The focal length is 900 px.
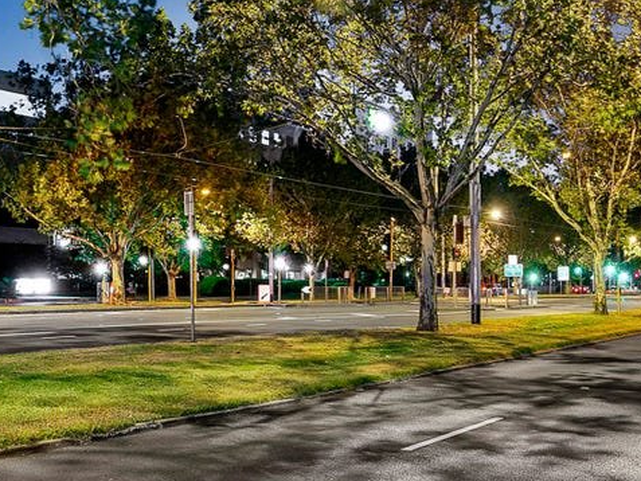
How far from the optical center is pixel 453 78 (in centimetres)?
2590

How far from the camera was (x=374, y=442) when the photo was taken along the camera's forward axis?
10.7 metres

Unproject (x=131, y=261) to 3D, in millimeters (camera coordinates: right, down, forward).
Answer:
(-16038, 1755, 75948)

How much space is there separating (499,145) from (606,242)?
14.7 meters

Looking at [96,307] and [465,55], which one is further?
[96,307]

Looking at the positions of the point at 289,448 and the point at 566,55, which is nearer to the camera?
the point at 289,448

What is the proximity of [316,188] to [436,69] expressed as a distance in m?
42.4

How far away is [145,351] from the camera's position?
782 inches

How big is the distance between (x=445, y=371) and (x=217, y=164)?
3161 centimetres

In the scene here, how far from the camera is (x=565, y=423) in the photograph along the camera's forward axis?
39.7ft

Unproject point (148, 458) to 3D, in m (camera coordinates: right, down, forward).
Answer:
(-1.82, 2.31, 9.64)

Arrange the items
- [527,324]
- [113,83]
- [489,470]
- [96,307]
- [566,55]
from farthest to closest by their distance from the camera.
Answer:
[96,307] → [527,324] → [566,55] → [113,83] → [489,470]

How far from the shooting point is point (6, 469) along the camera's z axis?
29.7 ft

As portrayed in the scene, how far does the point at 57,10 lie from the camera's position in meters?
12.6

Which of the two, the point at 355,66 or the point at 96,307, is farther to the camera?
the point at 96,307

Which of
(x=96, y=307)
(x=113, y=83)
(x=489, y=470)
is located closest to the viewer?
(x=489, y=470)

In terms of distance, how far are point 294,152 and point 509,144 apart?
127 feet

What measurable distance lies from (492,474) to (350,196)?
6108 cm

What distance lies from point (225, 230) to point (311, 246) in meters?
9.42

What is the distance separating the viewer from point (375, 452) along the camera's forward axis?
33.3ft

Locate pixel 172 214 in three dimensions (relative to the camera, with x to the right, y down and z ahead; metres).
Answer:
(-8.65, -1.54, 52.43)

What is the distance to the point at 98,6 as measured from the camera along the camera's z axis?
12.8 m

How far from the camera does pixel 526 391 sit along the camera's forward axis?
50.6 feet
